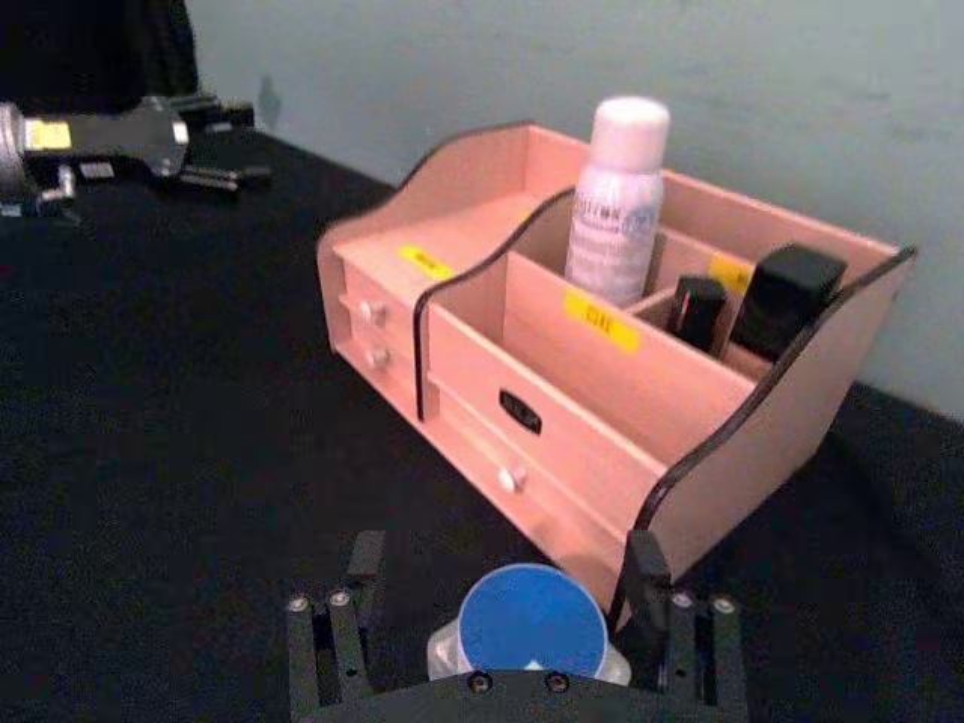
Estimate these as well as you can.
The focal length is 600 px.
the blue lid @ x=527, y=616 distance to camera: 22.4cm
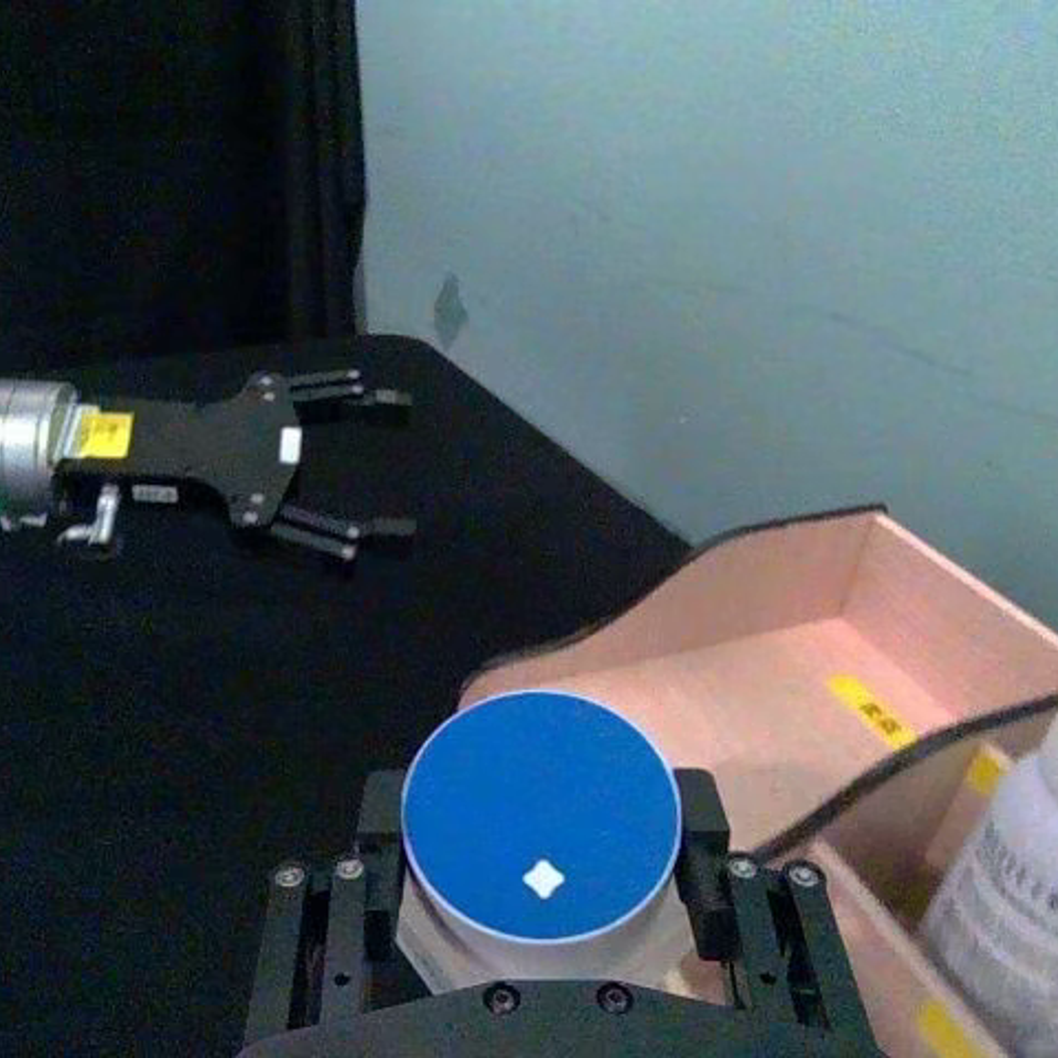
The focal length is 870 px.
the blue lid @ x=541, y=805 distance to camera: 14.4cm
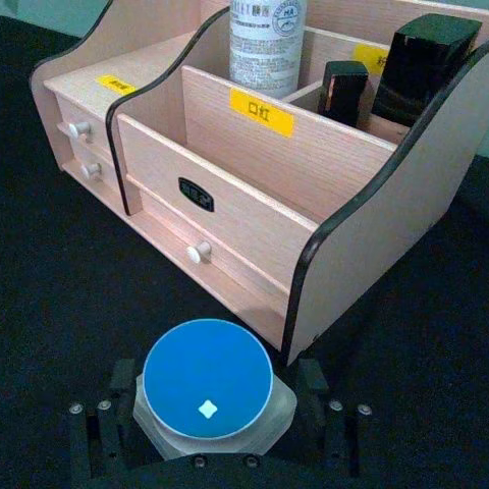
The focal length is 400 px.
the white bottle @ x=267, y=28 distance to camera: 22.3cm
